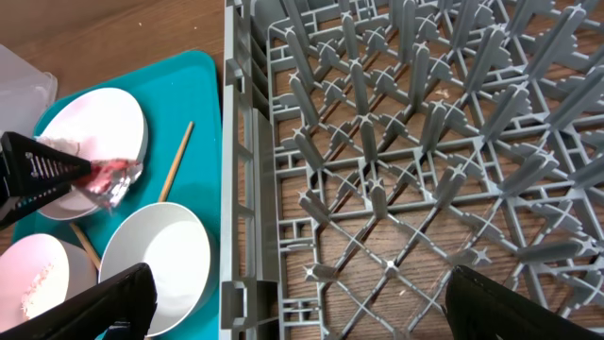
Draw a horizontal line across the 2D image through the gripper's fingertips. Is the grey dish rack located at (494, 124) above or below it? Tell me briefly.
In the 2D image, the grey dish rack located at (494, 124) is above the gripper's fingertips.
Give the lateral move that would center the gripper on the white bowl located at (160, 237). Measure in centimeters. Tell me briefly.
Approximately 15.4 centimeters to the left.
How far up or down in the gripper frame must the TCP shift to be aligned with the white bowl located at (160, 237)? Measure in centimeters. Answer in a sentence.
You'd move 13.8 centimeters down.
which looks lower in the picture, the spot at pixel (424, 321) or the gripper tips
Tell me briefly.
In the picture, the spot at pixel (424, 321) appears lower than the gripper tips.
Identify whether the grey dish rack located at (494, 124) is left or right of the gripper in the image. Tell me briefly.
Easy: right.
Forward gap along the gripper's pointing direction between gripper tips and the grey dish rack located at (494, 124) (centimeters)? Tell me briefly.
Around 16.9 centimeters forward.
